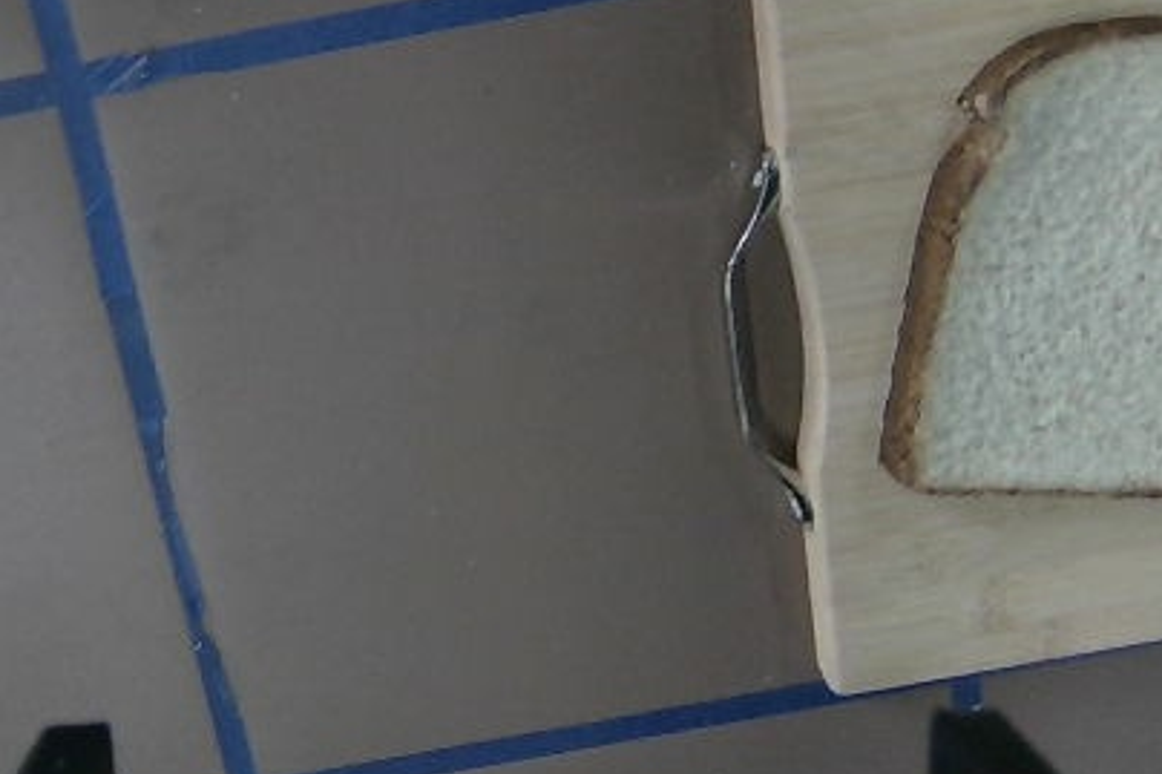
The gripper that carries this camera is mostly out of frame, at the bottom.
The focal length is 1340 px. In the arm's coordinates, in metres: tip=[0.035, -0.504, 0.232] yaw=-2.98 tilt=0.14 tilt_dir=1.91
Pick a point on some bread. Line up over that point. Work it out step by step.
Bread: pixel (1120, 217)
Where the gripper would land: (434, 262)
Offset right in the picture ≈ 0.184 m
Offset up in the picture ≈ 0.014 m
Picture right, in the arm's axes = (cos(yaw), sin(yaw)) = (cos(-2.98), sin(-2.98)) = (-0.987, -0.161)
Picture up, in the arm's axes = (-sin(yaw), cos(yaw)) = (0.161, -0.987)
Move = offset right · picture right + offset up · picture up = 0.184 · (-0.987, -0.161) + 0.014 · (0.161, -0.987) = (-0.179, -0.043) m
Goal = tip + move = (0.035, -0.504) + (-0.179, -0.043) = (-0.144, -0.547) m
Distance to move = √((-0.179)² + (-0.043)²) = 0.184 m
Lined up before the move (within 0.02 m)? 0.184 ≥ 0.02, so no
